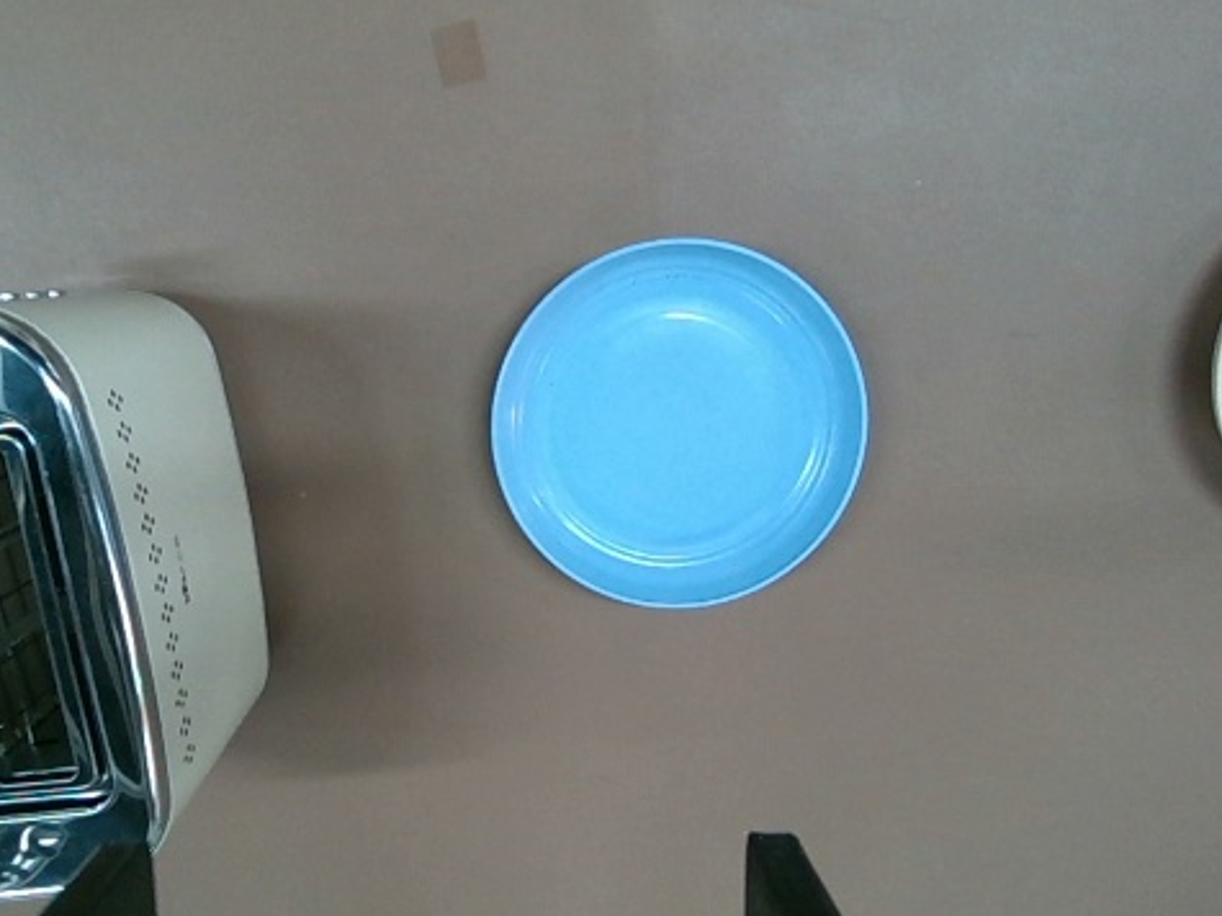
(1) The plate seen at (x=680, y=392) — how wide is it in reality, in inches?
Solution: 8
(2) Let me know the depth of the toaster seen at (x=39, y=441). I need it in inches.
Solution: 15
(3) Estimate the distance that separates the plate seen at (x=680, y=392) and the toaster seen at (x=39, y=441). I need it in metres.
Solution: 0.32
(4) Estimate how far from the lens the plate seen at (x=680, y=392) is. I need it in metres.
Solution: 0.54
